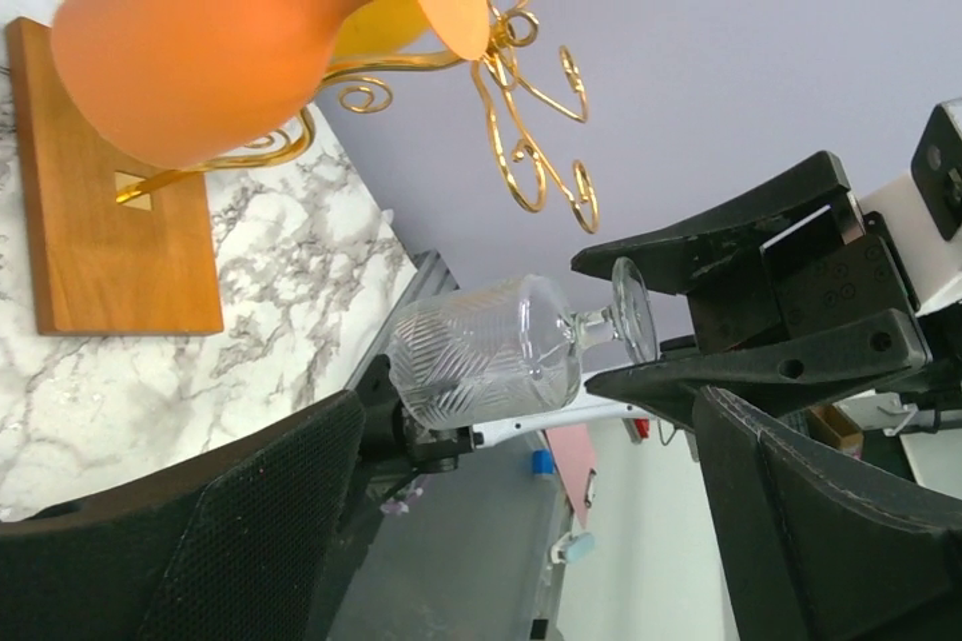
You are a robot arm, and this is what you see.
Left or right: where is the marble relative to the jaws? Left
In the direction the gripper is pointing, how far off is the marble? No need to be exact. ~133 mm
